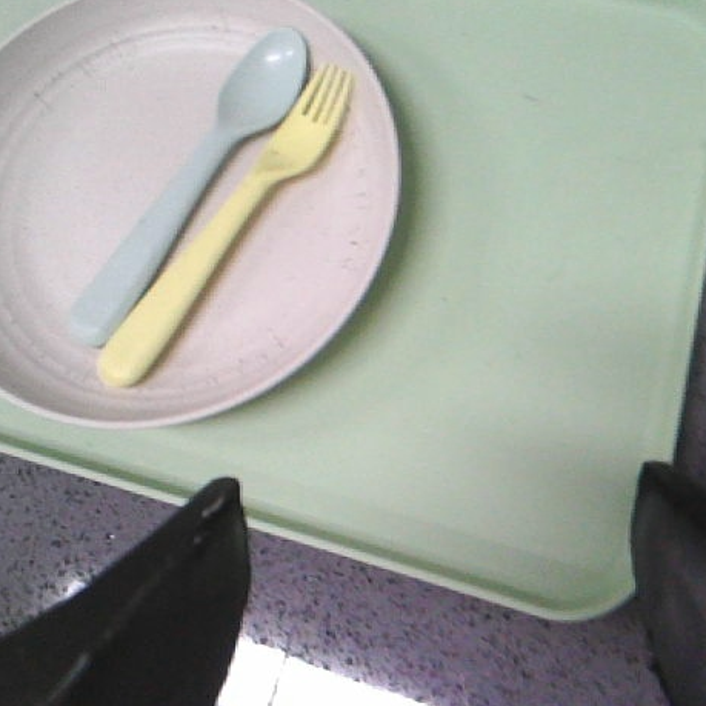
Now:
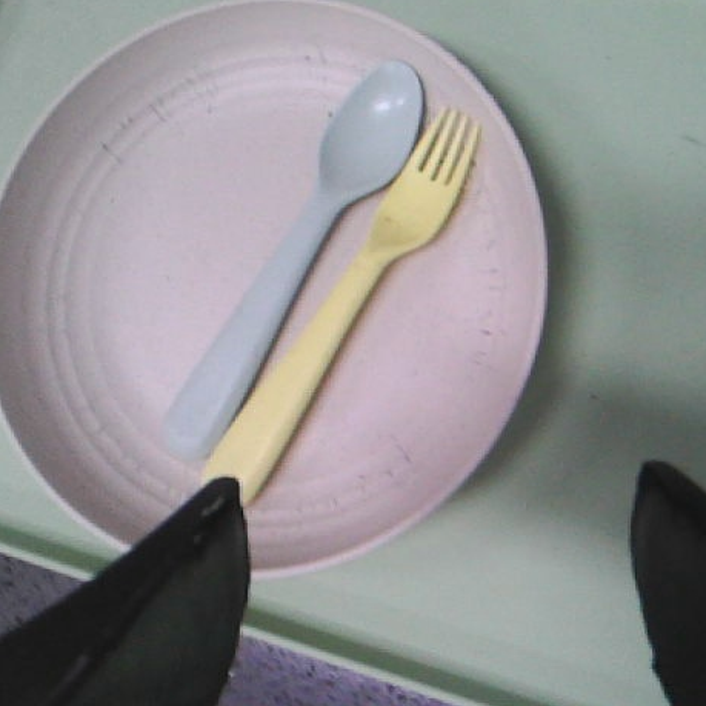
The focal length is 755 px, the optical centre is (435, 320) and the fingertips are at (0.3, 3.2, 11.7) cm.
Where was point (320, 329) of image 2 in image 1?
[211, 237]
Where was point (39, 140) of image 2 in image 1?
out of view
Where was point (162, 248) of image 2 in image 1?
[79, 176]
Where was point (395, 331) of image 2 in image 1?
[277, 241]
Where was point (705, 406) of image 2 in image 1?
[530, 306]
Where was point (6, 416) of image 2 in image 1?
out of view
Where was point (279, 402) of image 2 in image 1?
[171, 295]
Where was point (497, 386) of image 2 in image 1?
[357, 280]
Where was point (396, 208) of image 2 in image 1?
[281, 142]
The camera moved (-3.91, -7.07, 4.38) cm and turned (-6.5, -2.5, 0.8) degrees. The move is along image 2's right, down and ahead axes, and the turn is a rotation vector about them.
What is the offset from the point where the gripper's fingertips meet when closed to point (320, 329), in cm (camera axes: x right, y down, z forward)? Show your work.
Same point in image 1: (211, 237)
Lens distortion: small
Without the rotation = (211, 237) rotated by (6.5, 2.5, -0.8) degrees = (241, 153)
Parallax in y = 153 - 329 = -176 px
Pixels from centre = 153 - 320 = -167 px
Depth = (focal length · move down - pixels from centre · move ahead) / parallax = (755 · (-7.07) - (-167) · 4.38) / (-176) = (-5337.85 - (-731.46)) / (-176) = -4606.39 / (-176) = 26.2 cm
Right of the camera = (x - centre x) · depth / focal length = (320 - 435) · 26.2 / 755 = -4.0 cm
Down from the camera = (y - centre y) · depth / focal length = (329 - 320) · 26.2 / 755 = 0.3 cm
Offset = (right, down, depth) - fingertips = (-4.0, 0.3, 26.2) - (0.3, 3.2, 11.7) = (-4.3, -2.9, 14.5) cm
Is that point where the fingertips would close? no
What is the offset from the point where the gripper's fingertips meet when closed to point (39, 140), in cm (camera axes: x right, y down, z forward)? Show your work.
Same point in image 1: out of view, so can't triangulate
Depth by eye ≈ 27.6 cm
Right of the camera ≈ -14.3 cm
Down from the camera ≈ -6.5 cm
Offset = (right, down, depth) - fingertips = (-14.3, -6.5, 27.6) - (0.3, 3.2, 11.7) = (-14.6, -9.7, 15.9) cm
Is that point where the fingertips would close? no
